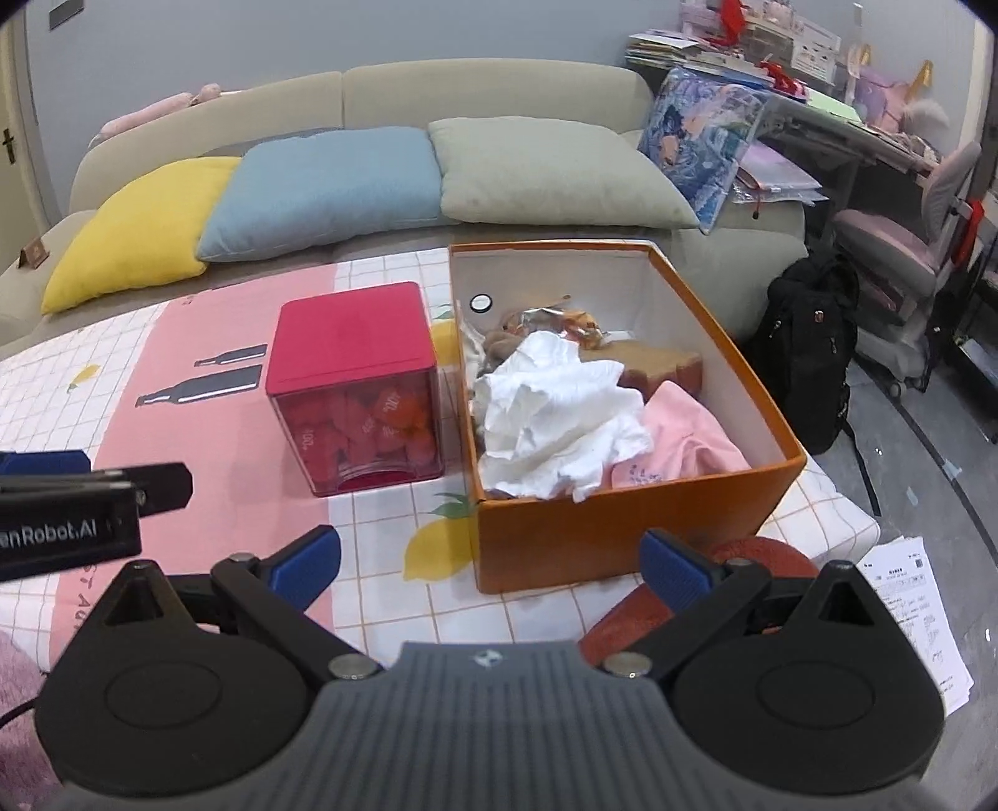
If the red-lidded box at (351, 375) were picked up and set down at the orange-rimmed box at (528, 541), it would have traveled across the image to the right.
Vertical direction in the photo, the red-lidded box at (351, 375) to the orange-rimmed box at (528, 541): down.
